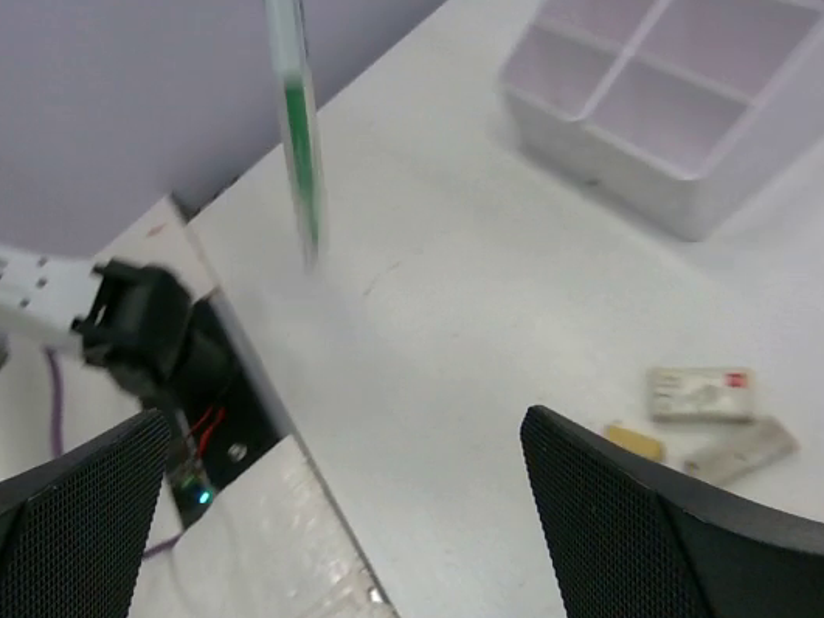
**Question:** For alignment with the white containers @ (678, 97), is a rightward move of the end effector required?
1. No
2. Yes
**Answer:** 2. Yes

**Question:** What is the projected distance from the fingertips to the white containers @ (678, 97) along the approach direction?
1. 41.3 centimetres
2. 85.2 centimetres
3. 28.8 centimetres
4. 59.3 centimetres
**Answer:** 3. 28.8 centimetres

